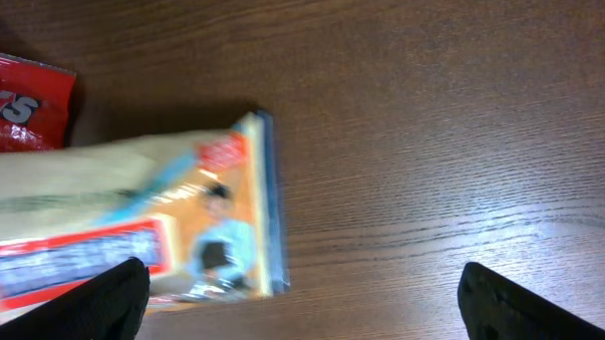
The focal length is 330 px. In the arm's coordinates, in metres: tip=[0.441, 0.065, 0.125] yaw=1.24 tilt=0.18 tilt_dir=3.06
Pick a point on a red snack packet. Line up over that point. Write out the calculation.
Red snack packet: at (27, 85)
Where the gripper would land: (311, 160)
Offset right in the picture ≈ -0.179 m
Offset up in the picture ≈ 0.050 m
Picture right, in the arm's axes = (cos(yaw), sin(yaw)) = (cos(1.24), sin(1.24)) = (0.325, 0.946)
Picture up, in the arm's axes = (-sin(yaw), cos(yaw)) = (-0.946, 0.325)
Move = offset right × picture right + offset up × picture up = -0.179 × (0.325, 0.946) + 0.050 × (-0.946, 0.325) = (-0.105, -0.153) m
New position = tip + move = (0.441, 0.065) + (-0.105, -0.153) = (0.336, -0.088) m
Distance to move = √((-0.105)² + (-0.153)²) = 0.186 m
Lined up already (within 0.02 m)? 0.186 ≥ 0.02, so no
